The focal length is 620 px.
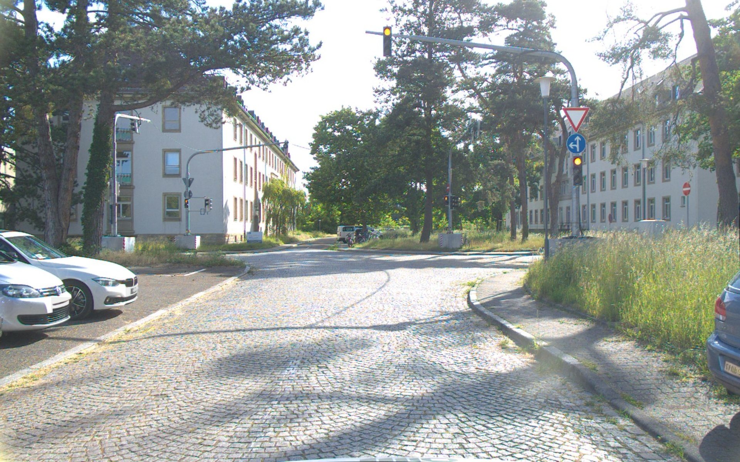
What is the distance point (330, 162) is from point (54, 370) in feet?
172

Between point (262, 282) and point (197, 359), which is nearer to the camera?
point (197, 359)

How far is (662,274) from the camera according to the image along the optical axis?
9.07m

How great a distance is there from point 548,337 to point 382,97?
41628mm

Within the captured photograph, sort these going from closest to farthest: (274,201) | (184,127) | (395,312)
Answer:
(395,312), (184,127), (274,201)

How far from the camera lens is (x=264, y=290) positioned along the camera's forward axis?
1613 centimetres

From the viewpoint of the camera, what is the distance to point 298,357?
7.45m

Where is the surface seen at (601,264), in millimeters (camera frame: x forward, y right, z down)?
(11737, 4248, 669)

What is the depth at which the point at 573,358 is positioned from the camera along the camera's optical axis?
702 cm

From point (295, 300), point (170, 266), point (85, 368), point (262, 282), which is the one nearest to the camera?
point (85, 368)

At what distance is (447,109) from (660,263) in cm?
3532

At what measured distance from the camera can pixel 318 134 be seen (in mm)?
60814

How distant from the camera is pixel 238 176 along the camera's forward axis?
58234 millimetres

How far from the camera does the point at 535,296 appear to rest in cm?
1324

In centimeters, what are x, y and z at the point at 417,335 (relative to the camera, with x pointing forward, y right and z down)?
(906, 60, 151)

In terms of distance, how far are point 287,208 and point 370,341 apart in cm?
6310

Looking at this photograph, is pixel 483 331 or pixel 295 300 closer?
pixel 483 331

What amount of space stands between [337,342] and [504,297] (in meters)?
6.02

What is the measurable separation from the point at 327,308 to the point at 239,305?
2.18 meters

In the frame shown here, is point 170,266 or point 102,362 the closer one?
point 102,362

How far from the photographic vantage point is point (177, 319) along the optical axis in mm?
11347

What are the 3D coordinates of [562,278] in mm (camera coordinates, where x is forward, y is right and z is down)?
(12678, 3792, 1001)

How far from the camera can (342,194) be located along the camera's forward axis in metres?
59.7
